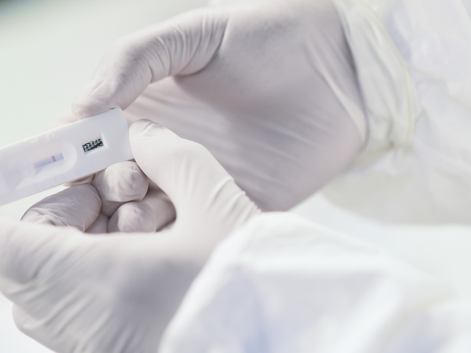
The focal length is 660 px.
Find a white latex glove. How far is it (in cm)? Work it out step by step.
Location: (103, 268)
Opposite edges: (3, 293), (256, 208)
Size in the image = √((256 − 3)² + (293 − 208)²) = 267 px
Real size ≈ 9.2 cm
Depth = focal length × real size / size in the image = 660 × 9.2 / 267 = 22.7 cm
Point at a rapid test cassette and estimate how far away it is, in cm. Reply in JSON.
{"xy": [44, 161], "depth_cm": 26.4}
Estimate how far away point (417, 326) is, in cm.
19.2
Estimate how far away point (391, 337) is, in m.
0.191
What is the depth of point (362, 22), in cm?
31.3
